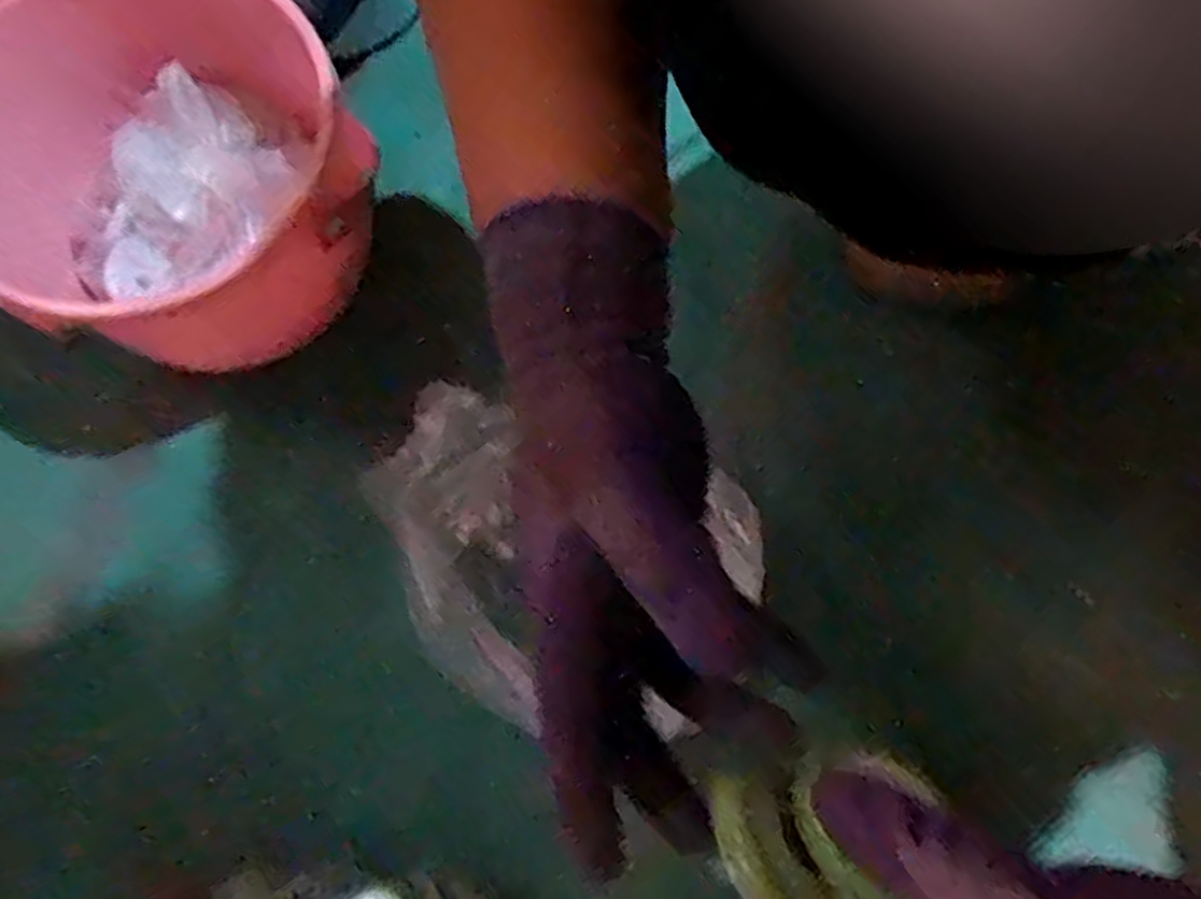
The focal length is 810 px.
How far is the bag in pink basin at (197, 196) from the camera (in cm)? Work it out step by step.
Opposite edges: (175, 60), (175, 292)
True size ≈ 14.7 cm
Size in the image = 292 - 60 = 232 px
Depth = focal length × true size / size in the image = 810 × 14.7 / 232 = 51.3 cm
